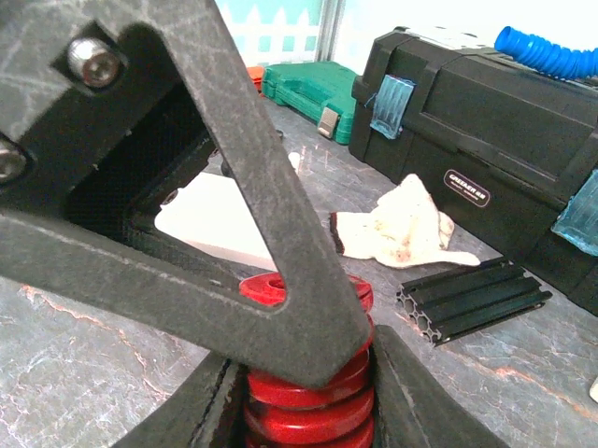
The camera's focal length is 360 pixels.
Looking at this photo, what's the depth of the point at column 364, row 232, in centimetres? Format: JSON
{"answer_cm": 39.2}
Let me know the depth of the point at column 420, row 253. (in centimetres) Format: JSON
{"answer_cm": 38.2}
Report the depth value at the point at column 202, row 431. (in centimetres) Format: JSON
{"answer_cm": 5.7}
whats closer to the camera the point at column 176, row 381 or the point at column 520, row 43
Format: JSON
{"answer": "point at column 176, row 381"}
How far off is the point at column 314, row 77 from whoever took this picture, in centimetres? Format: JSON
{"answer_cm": 65.9}
